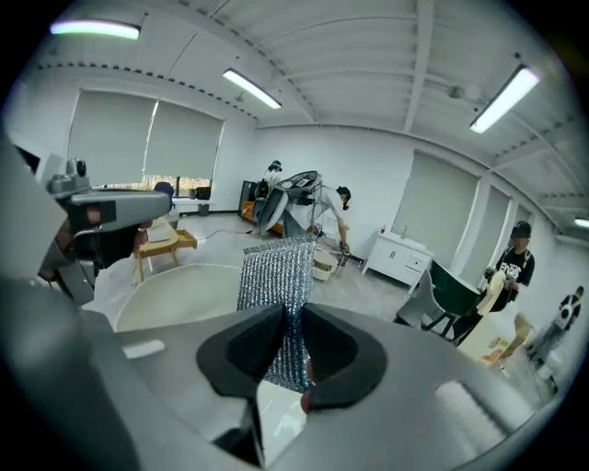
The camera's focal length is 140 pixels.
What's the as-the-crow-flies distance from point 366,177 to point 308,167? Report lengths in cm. ~126.6 cm
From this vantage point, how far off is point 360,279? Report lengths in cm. I'd estimate 210.6 cm.
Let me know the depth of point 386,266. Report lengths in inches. The camera is 83.9 in from point 386,266.
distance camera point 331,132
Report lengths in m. 2.500 m or so.
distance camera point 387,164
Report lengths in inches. Estimated at 84.3 in.
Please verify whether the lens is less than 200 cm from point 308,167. Nope.
